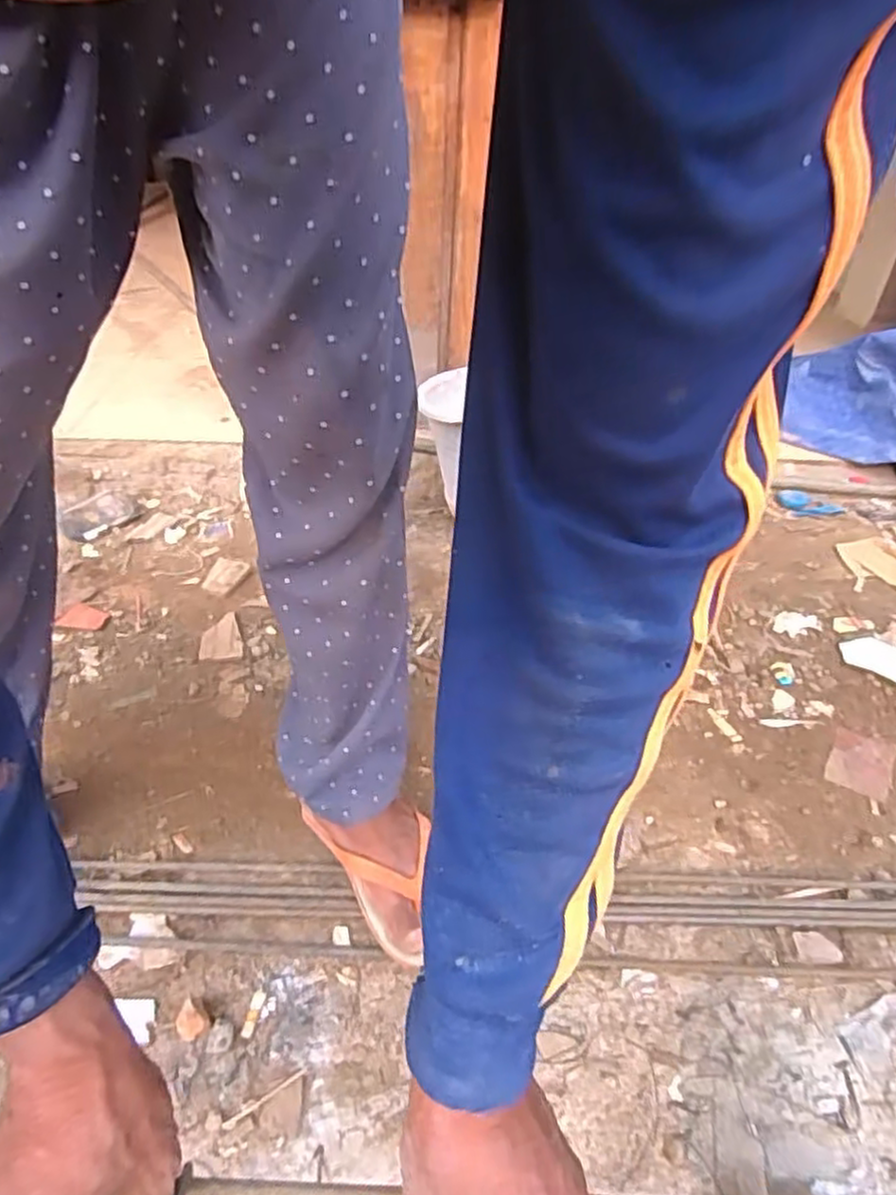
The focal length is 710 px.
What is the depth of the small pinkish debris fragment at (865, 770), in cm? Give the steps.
Opposite edges: (827, 756), (893, 777)
Physical size ≈ 8.3 cm
Apparent size = √((893 - 827)² + (777 - 756)²) = 69 px
Distance = focal length · physical size / apparent size = 710 · 8.3 / 69 = 85.4 cm
